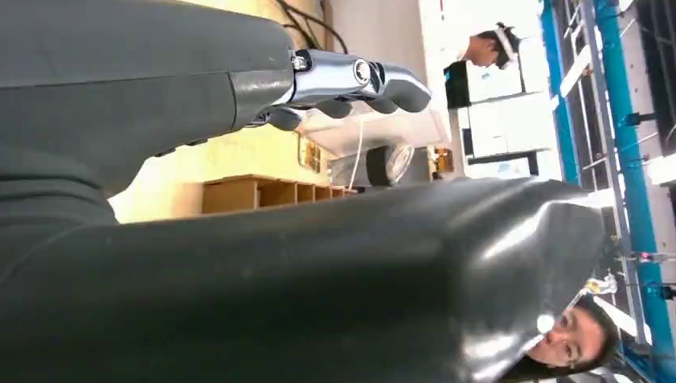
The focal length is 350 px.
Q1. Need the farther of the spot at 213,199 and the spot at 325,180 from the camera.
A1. spot at 325,180

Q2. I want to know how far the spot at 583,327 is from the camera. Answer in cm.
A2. 81.3

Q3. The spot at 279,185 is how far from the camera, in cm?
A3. 40.3

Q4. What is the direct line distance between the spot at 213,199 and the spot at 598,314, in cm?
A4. 92.3

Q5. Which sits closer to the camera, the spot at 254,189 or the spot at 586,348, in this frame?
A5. spot at 254,189

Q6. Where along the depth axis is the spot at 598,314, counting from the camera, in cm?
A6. 82.7

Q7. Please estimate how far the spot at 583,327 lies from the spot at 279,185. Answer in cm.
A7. 82.9

